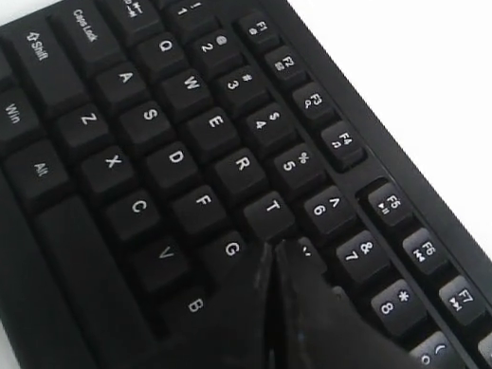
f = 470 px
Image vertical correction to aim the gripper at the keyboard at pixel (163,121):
Up
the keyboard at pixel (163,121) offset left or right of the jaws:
3.8cm left
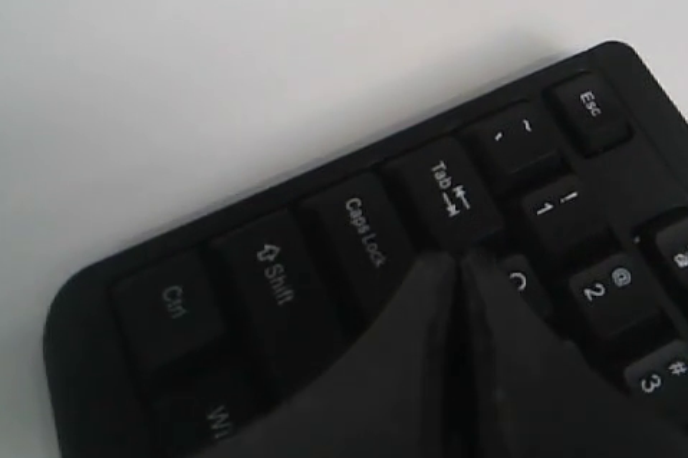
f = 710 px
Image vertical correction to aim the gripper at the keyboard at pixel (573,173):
Up
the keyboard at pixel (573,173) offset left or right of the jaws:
2.6cm right
